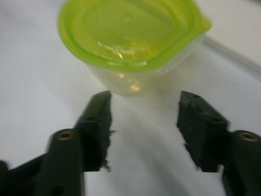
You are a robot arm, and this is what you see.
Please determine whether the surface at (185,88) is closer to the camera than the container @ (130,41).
No.
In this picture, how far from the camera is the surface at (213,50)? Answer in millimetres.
Somewhere near 191 millimetres.
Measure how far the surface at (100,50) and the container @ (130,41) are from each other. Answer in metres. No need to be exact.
The distance is about 0.02 metres.
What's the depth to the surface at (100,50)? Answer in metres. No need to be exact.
It's 0.12 metres away.
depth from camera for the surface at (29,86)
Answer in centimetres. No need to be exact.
Estimated at 18 centimetres.
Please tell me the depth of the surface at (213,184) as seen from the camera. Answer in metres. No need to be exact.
Approximately 0.13 metres.
